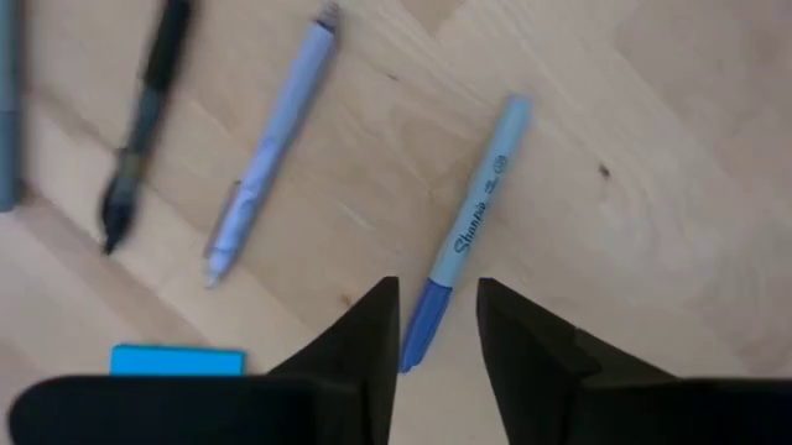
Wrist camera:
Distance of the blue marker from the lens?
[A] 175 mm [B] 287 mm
A
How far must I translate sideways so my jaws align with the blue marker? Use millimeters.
right 18 mm
